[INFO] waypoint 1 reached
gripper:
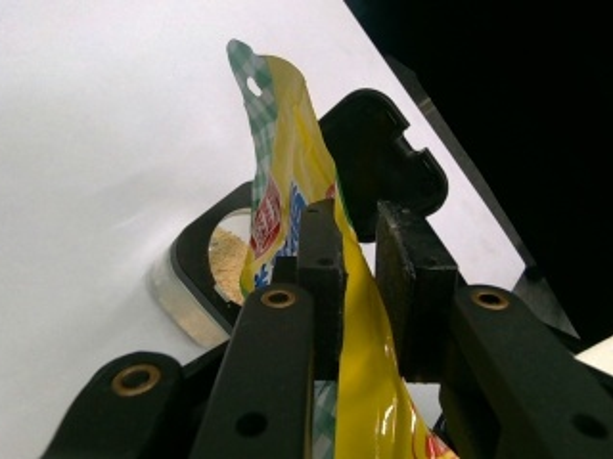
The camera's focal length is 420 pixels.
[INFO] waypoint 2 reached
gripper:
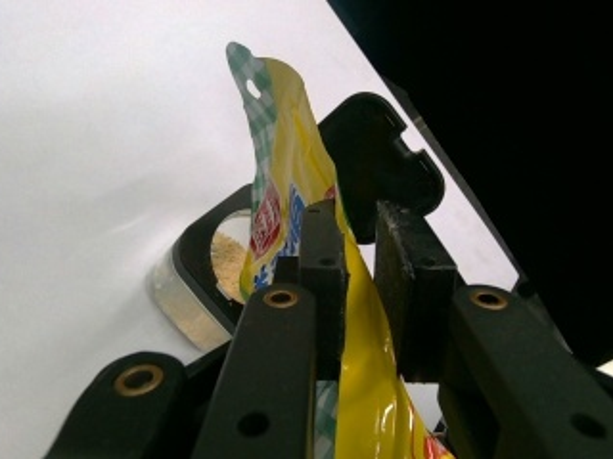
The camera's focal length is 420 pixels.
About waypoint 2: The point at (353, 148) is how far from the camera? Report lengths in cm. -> 21.8 centimeters
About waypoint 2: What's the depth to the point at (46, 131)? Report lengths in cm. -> 27.0 centimeters
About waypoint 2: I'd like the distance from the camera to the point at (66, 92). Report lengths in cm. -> 28.4 centimeters
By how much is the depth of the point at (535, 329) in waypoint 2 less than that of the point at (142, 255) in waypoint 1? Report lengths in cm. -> 20.8 centimeters
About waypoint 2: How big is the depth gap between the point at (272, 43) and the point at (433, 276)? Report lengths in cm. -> 32.3 centimeters
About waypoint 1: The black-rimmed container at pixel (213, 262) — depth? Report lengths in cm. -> 21.6 centimeters
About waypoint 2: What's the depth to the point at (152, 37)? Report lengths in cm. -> 33.3 centimeters
